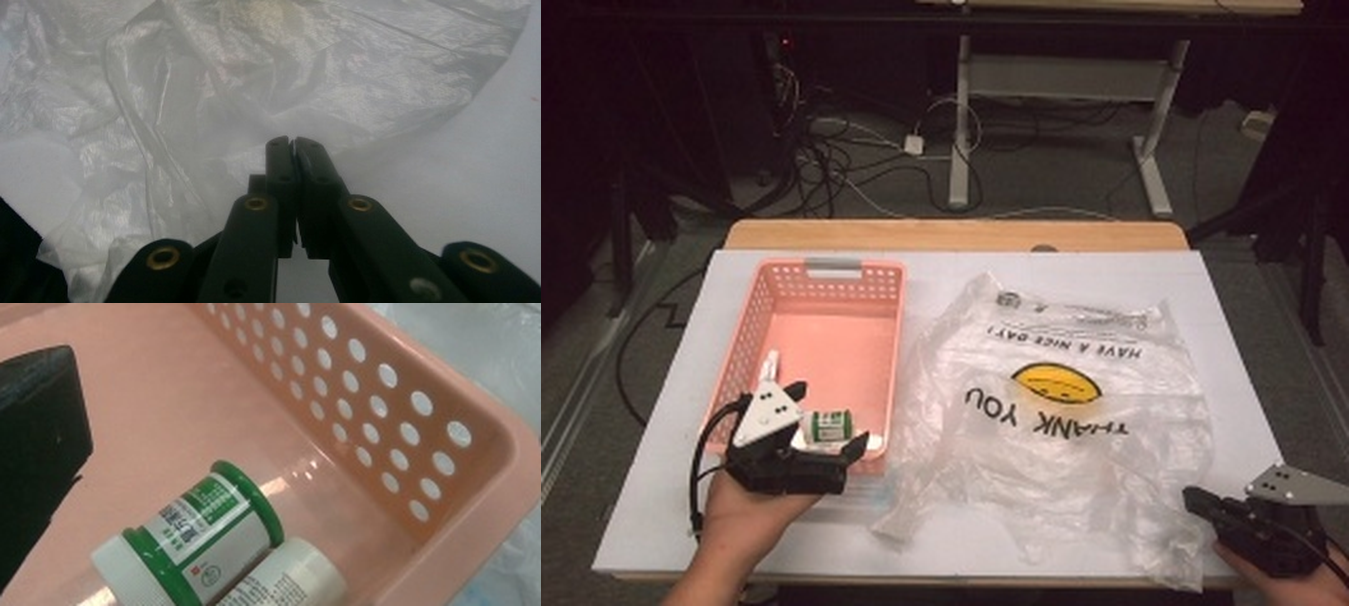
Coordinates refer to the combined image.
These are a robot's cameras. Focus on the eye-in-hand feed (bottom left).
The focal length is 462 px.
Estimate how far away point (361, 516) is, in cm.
19.2
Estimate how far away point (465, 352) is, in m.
0.258
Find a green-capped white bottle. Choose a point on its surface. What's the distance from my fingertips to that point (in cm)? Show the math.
Where the fingertips would meet: pixel (313, 369), depth: about 10.8 cm
Green-capped white bottle: pixel (190, 549), depth: about 14.6 cm
Ahead = object depth - fingertip depth = 14.6 - 10.8 = 3.8 cm
Right of the fingertips: about -3.8 cm
Down from the fingertips: about 5.5 cm
Total distance = sqrt(ahead^2 + right^2 + down^2) = sqrt(3.8^2 + (-3.8)^2 + 5.5^2) = 7.7 cm
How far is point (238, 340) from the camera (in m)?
0.235
